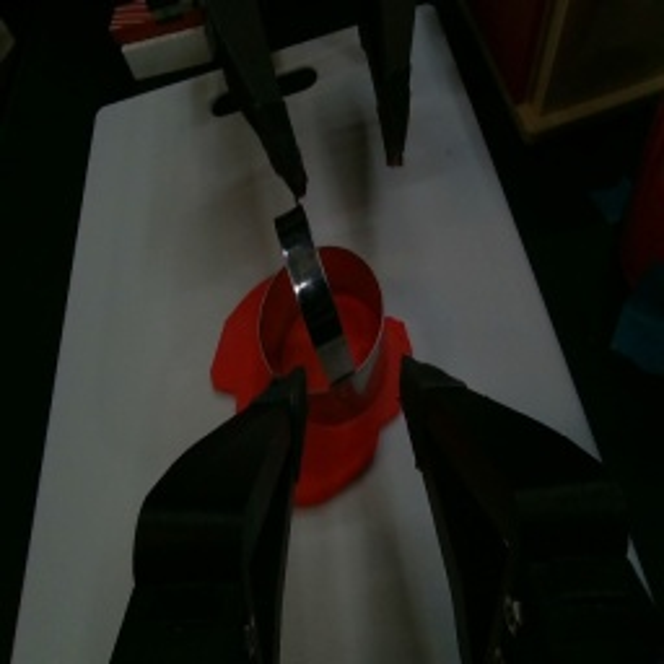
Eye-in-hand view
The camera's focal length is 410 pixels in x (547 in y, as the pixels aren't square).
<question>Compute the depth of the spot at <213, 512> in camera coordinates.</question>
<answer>2.8 inches.</answer>
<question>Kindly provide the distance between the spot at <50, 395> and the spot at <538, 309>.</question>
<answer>10.8 inches.</answer>
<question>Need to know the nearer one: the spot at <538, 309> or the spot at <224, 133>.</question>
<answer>The spot at <538, 309>.</answer>
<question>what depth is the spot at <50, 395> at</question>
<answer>9.2 inches.</answer>
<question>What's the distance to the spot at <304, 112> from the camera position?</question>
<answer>11.6 inches.</answer>
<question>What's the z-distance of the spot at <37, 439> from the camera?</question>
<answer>8.8 inches.</answer>
